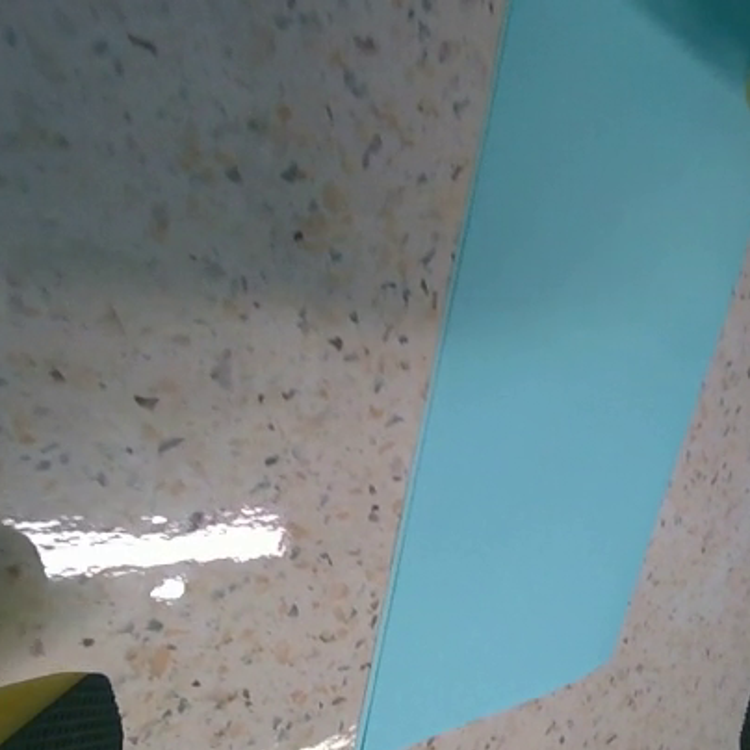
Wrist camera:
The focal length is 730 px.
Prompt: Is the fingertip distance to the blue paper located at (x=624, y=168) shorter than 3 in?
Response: No.

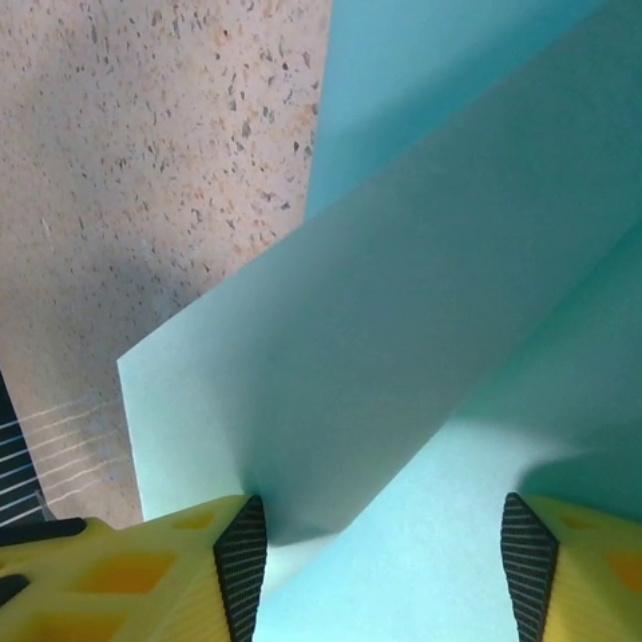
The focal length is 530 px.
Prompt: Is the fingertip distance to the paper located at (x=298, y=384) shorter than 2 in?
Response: Yes.

